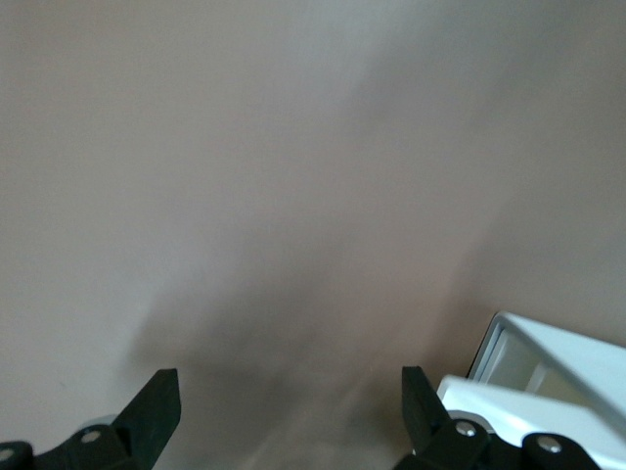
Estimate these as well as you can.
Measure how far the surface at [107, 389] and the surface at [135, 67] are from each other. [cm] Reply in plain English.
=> The estimated distance from the surface at [135, 67] to the surface at [107, 389] is 35.7 centimeters.
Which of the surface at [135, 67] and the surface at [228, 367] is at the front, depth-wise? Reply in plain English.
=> When the surface at [135, 67] and the surface at [228, 367] are compared by distance to the camera, the closer is the surface at [135, 67].
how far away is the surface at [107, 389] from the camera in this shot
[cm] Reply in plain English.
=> Judging by eye, the surface at [107, 389] is 43.9 centimeters from the camera.
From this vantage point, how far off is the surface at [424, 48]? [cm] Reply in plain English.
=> From the lens, the surface at [424, 48] is about 35.6 centimeters away.
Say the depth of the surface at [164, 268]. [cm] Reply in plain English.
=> The camera sees the surface at [164, 268] at a depth of 40.4 centimeters.
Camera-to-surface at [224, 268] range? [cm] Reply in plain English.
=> The depth of the surface at [224, 268] is 40.6 centimeters.
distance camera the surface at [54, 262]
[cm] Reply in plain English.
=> The camera sees the surface at [54, 262] at a depth of 40.0 centimeters.
